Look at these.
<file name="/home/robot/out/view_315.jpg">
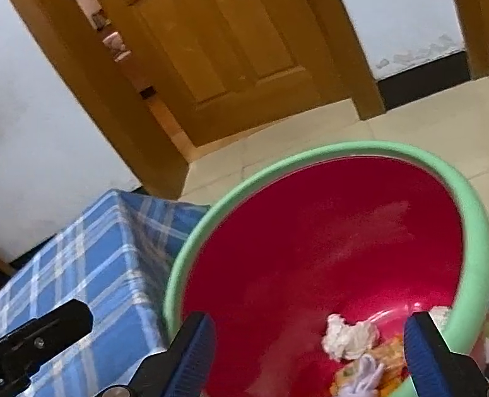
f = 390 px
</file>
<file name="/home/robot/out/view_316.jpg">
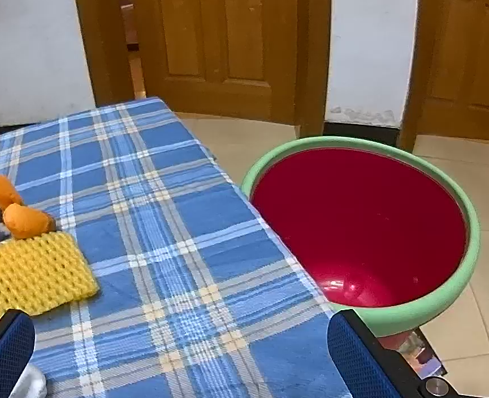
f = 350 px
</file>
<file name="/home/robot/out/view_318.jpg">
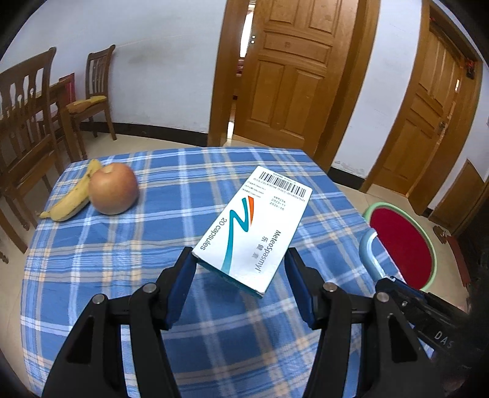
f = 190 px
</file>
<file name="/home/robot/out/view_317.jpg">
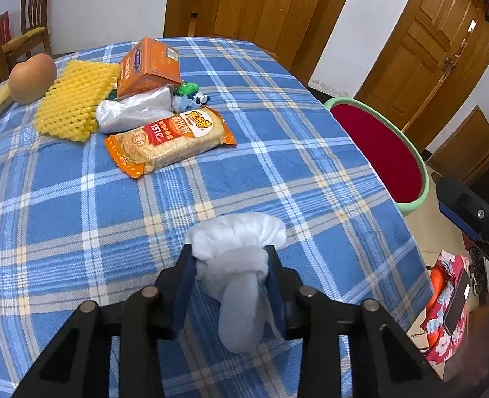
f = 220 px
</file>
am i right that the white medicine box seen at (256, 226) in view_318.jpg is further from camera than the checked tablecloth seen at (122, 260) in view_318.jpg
nope
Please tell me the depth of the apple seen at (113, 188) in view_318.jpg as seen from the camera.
0.2 m
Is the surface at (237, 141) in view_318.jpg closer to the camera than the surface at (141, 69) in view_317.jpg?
nope
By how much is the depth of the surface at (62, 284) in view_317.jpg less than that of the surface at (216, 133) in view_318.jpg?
1.3 m
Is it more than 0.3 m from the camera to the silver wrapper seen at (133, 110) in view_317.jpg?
nope
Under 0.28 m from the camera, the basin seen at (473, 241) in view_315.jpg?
yep
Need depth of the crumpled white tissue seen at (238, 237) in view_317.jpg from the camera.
0.1 m
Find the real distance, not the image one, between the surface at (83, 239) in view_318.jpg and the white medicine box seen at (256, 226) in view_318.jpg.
0.2 m
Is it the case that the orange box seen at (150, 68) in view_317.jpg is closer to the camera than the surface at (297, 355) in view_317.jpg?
nope
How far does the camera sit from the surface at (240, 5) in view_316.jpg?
1.4 m
